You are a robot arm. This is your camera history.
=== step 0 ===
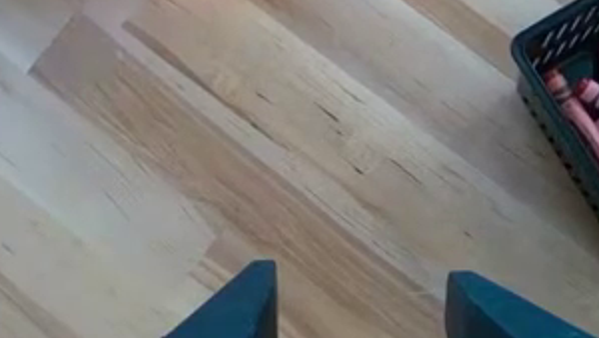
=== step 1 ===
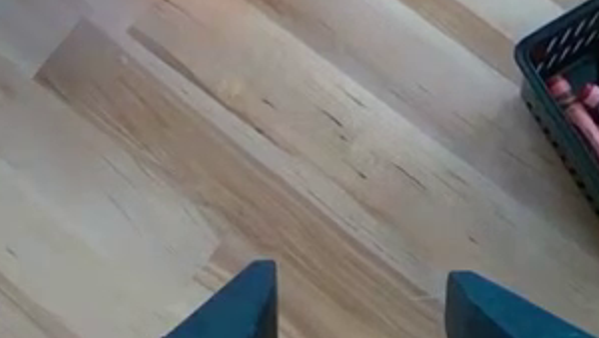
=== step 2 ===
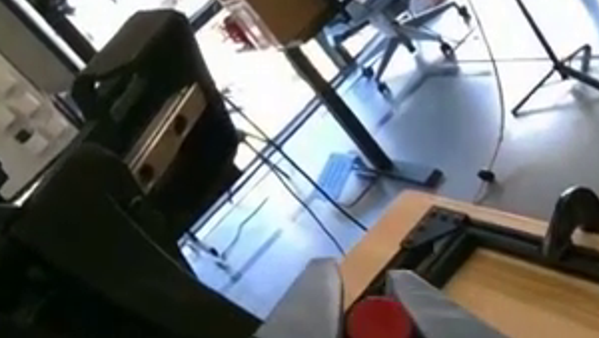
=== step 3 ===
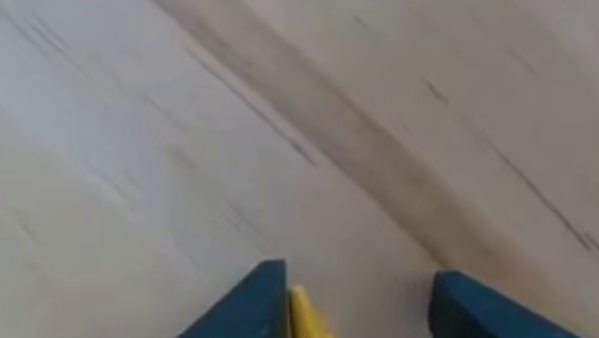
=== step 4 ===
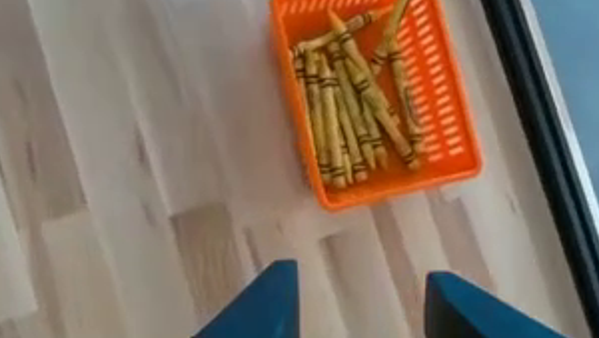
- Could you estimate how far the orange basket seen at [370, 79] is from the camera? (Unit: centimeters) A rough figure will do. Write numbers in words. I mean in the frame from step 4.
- forty-five centimetres
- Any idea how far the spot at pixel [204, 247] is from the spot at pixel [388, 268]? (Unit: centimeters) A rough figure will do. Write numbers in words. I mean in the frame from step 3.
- three centimetres
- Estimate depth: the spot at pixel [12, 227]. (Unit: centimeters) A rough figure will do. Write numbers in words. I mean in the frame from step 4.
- thirty-nine centimetres
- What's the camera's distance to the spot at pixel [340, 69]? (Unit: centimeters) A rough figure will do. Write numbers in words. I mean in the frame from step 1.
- thirty centimetres
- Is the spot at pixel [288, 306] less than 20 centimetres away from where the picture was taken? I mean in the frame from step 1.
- no
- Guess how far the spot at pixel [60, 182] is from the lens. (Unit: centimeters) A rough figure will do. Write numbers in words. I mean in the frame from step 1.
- thirty centimetres
